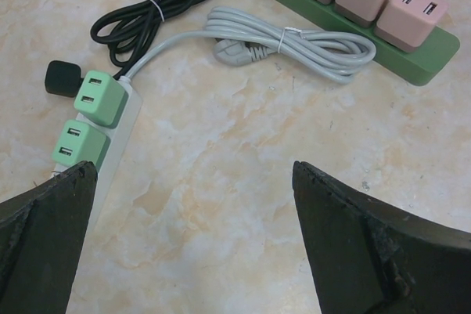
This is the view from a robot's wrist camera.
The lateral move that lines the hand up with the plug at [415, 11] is 17.8 cm right.
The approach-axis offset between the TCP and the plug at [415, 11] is 16.4 cm.
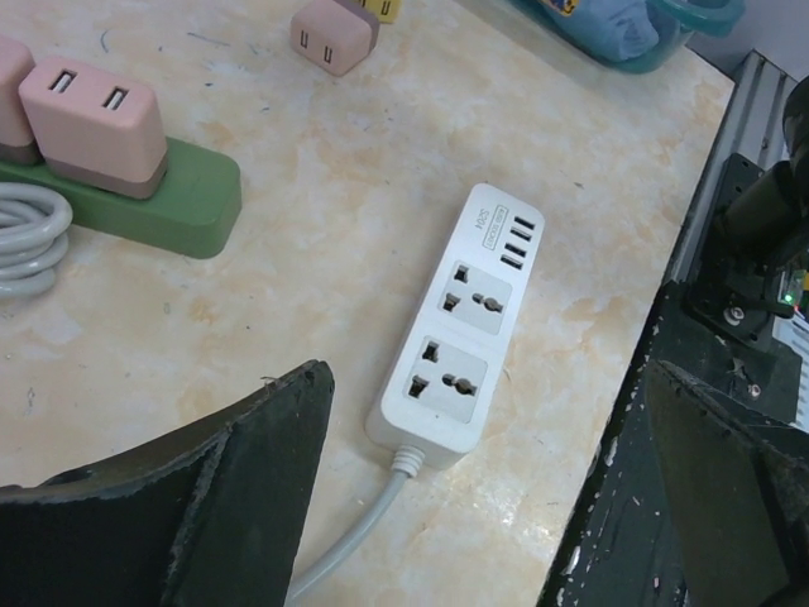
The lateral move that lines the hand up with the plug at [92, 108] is 14.7 cm left.
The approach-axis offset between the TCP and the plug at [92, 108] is 10.4 cm.
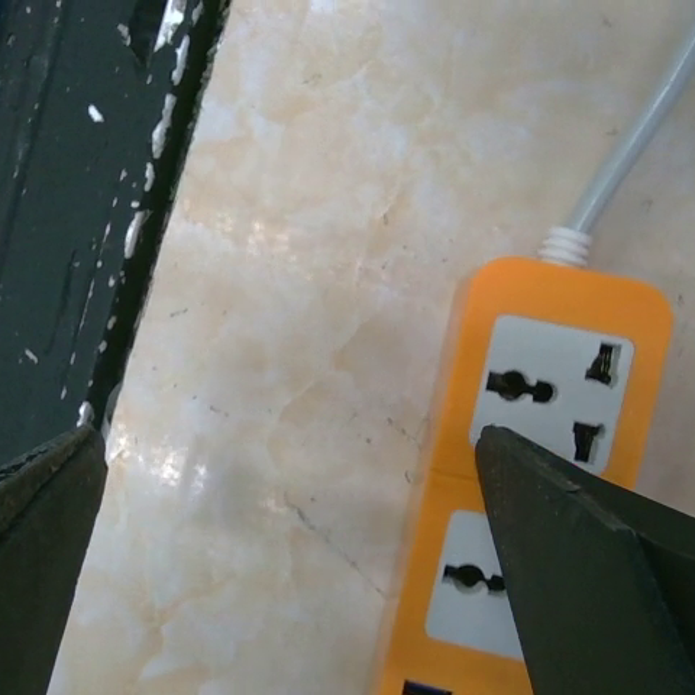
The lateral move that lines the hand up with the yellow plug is 6.2 cm right.
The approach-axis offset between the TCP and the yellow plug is 1.5 cm.
